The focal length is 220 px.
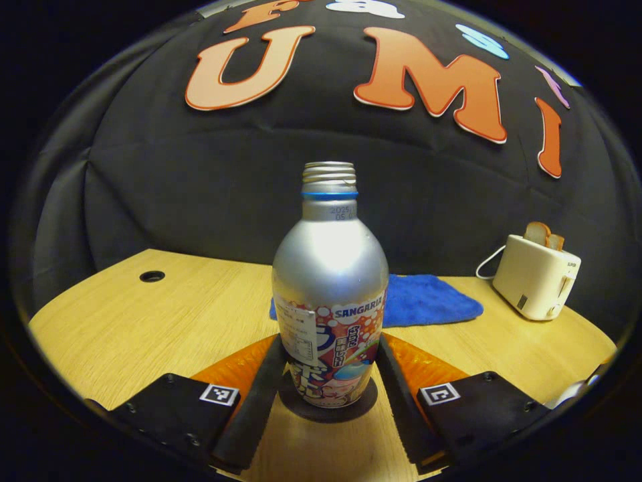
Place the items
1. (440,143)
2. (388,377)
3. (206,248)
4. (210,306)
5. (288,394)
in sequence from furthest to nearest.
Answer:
(206,248), (440,143), (210,306), (288,394), (388,377)

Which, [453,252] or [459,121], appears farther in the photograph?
[453,252]

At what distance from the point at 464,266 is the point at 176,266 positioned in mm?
675

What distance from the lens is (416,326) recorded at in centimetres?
27.1

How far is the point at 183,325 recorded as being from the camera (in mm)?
222

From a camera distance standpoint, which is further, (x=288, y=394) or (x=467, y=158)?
(x=467, y=158)

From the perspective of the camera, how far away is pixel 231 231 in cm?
41.3

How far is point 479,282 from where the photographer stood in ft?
1.461

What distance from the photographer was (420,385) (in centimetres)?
7.1

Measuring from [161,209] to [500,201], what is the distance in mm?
808

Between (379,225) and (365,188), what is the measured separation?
0.087 metres

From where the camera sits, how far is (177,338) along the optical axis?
19.6 centimetres

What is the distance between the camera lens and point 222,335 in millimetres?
222

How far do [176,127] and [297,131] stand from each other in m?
0.281

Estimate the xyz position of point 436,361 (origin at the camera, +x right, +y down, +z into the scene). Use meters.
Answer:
(0.064, 0.076, 0.088)

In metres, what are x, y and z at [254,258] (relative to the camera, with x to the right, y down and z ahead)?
(-0.141, 0.040, 0.435)

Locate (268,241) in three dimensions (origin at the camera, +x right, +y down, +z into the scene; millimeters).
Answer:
(-106, 0, 422)

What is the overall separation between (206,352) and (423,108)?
22.22 inches

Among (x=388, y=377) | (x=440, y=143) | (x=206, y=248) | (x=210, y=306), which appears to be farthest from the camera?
(x=206, y=248)

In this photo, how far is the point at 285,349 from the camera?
0.393 feet

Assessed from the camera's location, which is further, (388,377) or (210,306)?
(210,306)

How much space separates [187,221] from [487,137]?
2.297ft

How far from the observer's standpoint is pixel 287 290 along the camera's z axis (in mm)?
95
